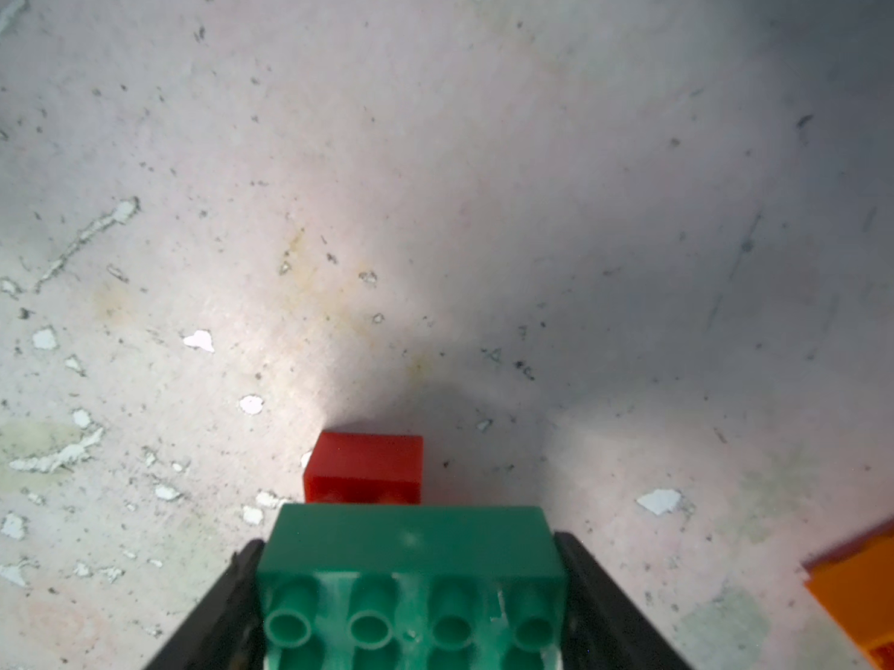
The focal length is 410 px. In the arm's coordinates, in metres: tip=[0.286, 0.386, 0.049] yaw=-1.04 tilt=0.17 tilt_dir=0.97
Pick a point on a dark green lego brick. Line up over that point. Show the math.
Dark green lego brick: at (411, 572)
Spot straight below the gripper: (402, 550)
Gap right in the image ≈ 0.003 m
Gap up in the image ≈ 0.012 m, after correcting for the viewing angle (in raw pixels, the point is below the landing spot)
Image right, in the arm's axes = (cos(yaw), sin(yaw)) = (cos(-1.04), sin(-1.04)) = (0.506, -0.862)
Image up, in the arm's axes = (-sin(yaw), cos(yaw)) = (0.862, 0.506)
Move = gap right × image right + gap up × image up = 0.003 × (0.506, -0.862) + 0.012 × (0.862, 0.506) = (0.012, 0.003) m
New position = tip + move = (0.286, 0.386) + (0.012, 0.003) = (0.298, 0.389) m
Length of the move = √(0.012² + 0.003²) = 0.012 m
Lined up before the move (within 0.02 m)? 0.012 < 0.02, so yes
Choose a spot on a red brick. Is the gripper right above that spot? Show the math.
Red brick: at (366, 466)
Spot straight below the gripper: (402, 550)
Gap right in the image ≈ -0.011 m
Gap up in the image ≈ 0.007 m
Image right, in the arm's axes = (cos(yaw), sin(yaw)) = (cos(-1.04), sin(-1.04)) = (0.506, -0.862)
Image up, in the arm's axes = (-sin(yaw), cos(yaw)) = (0.862, 0.506)
Move = gap right × image right + gap up × image up = -0.011 × (0.506, -0.862) + 0.007 × (0.862, 0.506) = (0.000, 0.013) m
New position = tip + move = (0.286, 0.386) + (0.000, 0.013) = (0.286, 0.399) m
Length of the move = √(0.000² + 0.013²) = 0.013 m
Lined up (within 0.02 m)? 0.013 < 0.02, so yes
